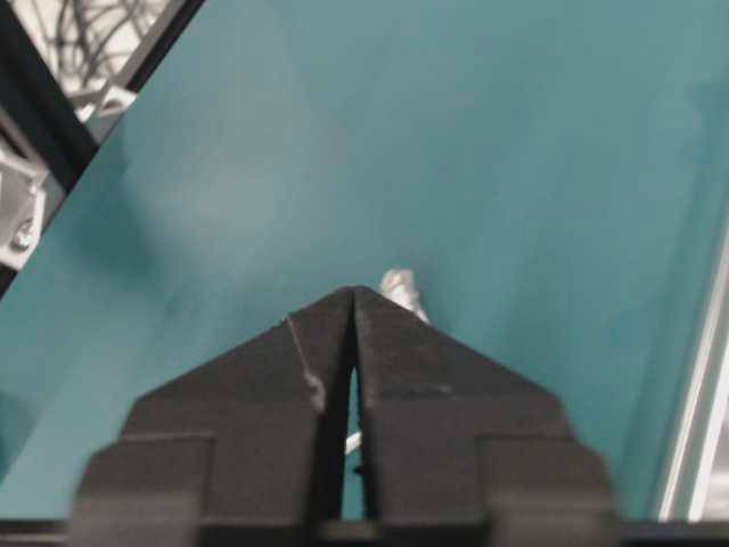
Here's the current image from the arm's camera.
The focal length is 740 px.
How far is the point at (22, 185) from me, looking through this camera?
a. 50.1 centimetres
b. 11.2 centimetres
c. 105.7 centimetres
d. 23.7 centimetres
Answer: d
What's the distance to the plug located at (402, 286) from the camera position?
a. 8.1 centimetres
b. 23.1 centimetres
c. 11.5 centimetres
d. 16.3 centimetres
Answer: b
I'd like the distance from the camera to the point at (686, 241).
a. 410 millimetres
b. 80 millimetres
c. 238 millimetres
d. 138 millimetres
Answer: c
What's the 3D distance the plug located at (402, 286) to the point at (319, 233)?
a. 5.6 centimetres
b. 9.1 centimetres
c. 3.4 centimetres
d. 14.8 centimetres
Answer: c
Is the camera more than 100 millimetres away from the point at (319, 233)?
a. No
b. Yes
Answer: b
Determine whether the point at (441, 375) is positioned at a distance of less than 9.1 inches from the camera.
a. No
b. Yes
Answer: b
